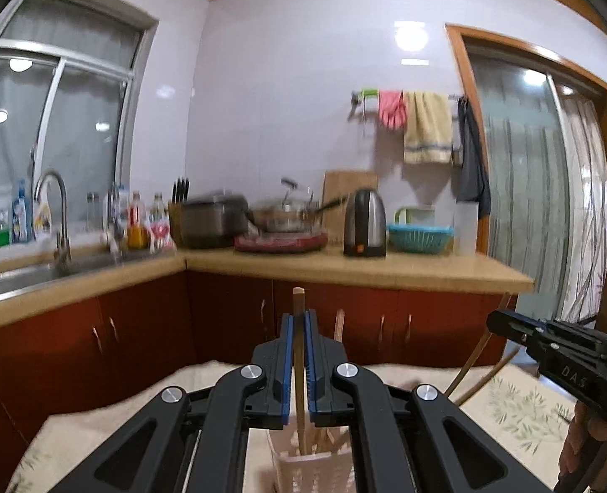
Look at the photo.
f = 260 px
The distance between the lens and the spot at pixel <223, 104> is fifty-four inches.
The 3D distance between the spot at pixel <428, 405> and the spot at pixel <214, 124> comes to sixty-six inches.
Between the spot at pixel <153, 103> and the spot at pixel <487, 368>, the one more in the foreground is the spot at pixel <487, 368>.
